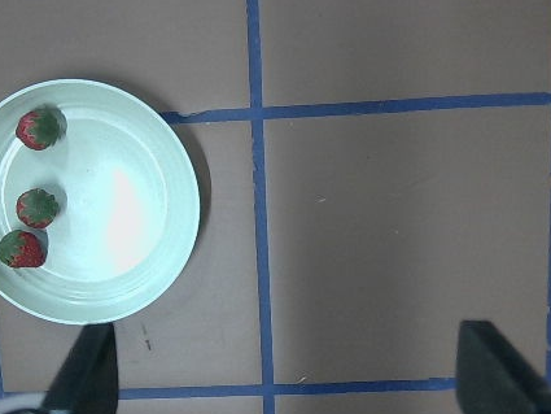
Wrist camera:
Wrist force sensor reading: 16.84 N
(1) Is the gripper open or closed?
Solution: The gripper is open, with its fingers wide apart.
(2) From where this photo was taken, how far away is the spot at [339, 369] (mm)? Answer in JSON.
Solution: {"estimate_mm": 526}
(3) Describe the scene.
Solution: A pale mint-green plate holding three strawberries sits at the left, partly cut off by the edge of the photo. Blue tape forms a grid on the brownish-grey surface below it. Two dark gripper fingers show at the bottom of the view.
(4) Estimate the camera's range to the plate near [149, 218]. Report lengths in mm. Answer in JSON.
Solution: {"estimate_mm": 495}
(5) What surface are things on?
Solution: They are on a flat brownish-grey surface marked with a grid of blue tape.
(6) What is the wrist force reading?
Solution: 16.84 N
